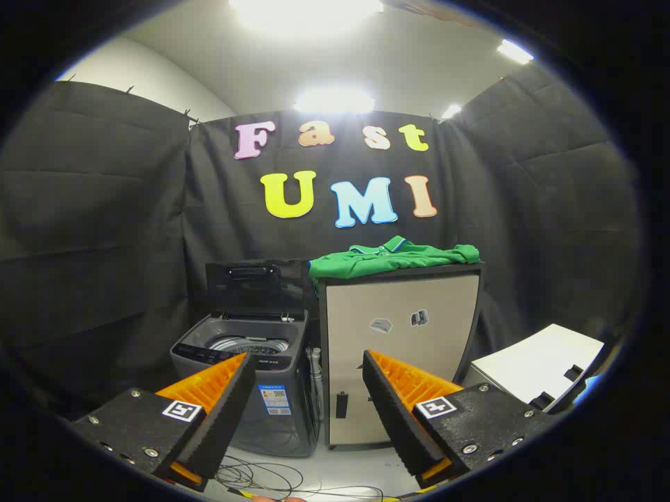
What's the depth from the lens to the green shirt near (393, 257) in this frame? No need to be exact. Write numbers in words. Forty-five centimetres
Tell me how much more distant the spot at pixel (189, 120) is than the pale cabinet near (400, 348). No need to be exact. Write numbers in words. Sixty-one centimetres
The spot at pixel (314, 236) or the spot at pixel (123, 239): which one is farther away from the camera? The spot at pixel (314, 236)
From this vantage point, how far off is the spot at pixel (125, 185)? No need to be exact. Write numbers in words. Sixty-seven centimetres
